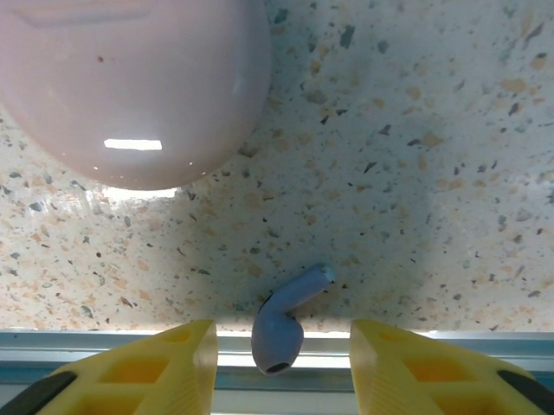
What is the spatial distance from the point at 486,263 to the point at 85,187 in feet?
0.337

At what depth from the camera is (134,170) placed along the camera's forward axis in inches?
2.42

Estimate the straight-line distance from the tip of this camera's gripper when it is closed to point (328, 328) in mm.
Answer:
15

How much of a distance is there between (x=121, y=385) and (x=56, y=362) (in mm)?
82

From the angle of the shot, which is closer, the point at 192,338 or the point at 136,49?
the point at 136,49

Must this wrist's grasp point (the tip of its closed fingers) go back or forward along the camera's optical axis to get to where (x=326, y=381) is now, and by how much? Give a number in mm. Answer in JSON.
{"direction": "forward", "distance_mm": 25}

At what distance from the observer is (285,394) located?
11.9 cm

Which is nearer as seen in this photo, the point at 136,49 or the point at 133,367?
the point at 136,49

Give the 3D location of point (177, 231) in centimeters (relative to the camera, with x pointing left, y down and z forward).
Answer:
(2.6, 0.5, 8.7)

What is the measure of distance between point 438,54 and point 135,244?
83 mm

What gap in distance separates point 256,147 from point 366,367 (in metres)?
0.056

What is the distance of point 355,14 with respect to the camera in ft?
0.208

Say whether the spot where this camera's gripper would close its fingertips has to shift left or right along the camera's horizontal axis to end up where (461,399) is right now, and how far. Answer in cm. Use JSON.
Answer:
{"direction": "right", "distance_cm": 3.0}

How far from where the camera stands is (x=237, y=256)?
9.0 centimetres

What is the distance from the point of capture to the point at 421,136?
0.073 meters

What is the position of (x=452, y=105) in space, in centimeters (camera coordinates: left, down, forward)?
(-3.6, -2.2, 7.0)

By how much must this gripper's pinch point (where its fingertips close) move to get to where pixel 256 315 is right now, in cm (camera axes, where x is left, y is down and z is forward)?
(0.8, -0.4, 0.5)

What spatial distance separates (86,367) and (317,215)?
2.30 inches

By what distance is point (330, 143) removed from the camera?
0.075 m

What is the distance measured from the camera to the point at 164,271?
9.3 centimetres

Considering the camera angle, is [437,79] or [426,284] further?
[426,284]

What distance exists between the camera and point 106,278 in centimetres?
9.5

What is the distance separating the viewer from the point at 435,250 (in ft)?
0.280

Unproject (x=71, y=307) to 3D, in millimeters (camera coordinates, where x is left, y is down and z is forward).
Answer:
(62, 29, 101)
